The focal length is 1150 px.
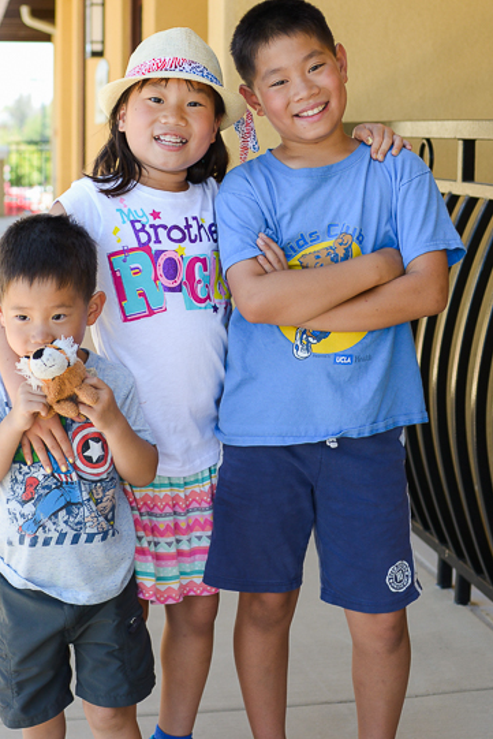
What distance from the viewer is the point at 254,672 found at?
2.08 metres

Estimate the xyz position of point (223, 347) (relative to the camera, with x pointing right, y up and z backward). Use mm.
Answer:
(-42, 39, -2056)

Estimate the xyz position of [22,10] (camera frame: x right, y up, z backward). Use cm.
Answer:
(-290, 464, -1476)

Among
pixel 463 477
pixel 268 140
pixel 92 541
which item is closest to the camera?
pixel 92 541

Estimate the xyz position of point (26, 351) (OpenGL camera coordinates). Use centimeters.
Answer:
(-34, 3, -177)

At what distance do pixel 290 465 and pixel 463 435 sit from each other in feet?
3.96

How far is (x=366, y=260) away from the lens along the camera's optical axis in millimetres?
1912

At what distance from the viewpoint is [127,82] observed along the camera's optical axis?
6.69ft

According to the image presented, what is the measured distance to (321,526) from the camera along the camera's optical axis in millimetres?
2049

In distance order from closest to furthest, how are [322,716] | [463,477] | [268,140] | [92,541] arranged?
[92,541] → [322,716] → [463,477] → [268,140]

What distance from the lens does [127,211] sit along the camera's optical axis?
200 centimetres

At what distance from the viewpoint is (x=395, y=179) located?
1.99m

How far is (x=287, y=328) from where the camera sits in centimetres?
198

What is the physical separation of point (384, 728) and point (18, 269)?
1.05 meters

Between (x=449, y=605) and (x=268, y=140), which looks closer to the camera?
(x=449, y=605)

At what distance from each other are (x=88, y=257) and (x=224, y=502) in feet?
1.66

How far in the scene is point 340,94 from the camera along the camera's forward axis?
196 cm

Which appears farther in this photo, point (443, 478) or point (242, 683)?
point (443, 478)

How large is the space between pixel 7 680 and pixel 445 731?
100cm

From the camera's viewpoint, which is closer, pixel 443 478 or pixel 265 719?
pixel 265 719

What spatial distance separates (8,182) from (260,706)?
65.0 feet

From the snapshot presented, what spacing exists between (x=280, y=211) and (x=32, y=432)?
1.89 ft

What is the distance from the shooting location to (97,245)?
1.99 m
